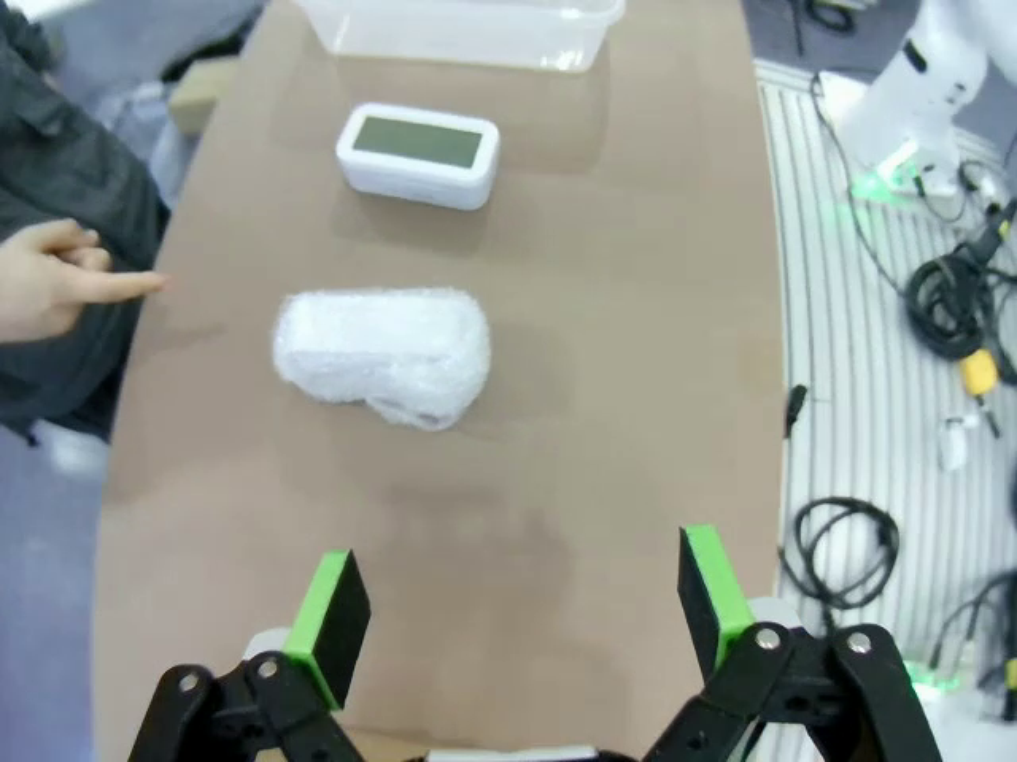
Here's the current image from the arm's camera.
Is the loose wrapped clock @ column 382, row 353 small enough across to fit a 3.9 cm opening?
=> no
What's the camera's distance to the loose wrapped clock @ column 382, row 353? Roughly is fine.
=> about 38 cm
